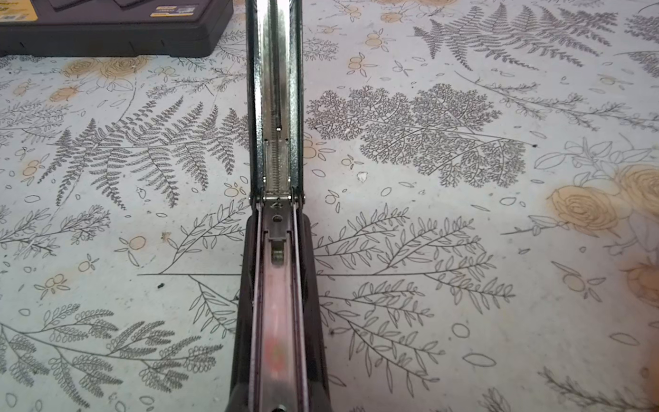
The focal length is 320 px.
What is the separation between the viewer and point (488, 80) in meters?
0.25

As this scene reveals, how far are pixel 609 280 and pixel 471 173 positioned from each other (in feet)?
0.24

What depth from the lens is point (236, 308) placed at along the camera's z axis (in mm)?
137

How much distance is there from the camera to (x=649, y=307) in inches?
5.86

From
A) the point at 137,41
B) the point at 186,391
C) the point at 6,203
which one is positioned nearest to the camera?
the point at 186,391

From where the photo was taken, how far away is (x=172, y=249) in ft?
0.50

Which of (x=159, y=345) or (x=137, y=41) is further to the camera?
(x=137, y=41)

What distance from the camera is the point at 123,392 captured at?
11.2 centimetres

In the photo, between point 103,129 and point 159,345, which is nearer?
point 159,345

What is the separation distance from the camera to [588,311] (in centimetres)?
14.7

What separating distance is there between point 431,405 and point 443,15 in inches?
11.68

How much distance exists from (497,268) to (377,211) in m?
0.06

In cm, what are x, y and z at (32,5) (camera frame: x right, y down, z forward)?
(-28.8, -18.3, 27.6)

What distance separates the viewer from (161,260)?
14.9 cm

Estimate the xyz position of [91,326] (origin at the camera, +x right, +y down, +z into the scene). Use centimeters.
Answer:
(-10.7, 5.1, 12.7)

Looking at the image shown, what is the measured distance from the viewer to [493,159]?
198mm

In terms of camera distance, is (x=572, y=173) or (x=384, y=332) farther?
(x=572, y=173)

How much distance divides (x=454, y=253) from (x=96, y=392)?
0.539ft

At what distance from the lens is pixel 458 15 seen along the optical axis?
305 mm

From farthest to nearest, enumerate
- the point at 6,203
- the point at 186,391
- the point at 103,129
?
the point at 103,129
the point at 6,203
the point at 186,391

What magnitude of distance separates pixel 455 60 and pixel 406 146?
10.1 centimetres

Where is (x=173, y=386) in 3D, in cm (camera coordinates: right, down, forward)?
(-6.2, 6.7, 11.5)
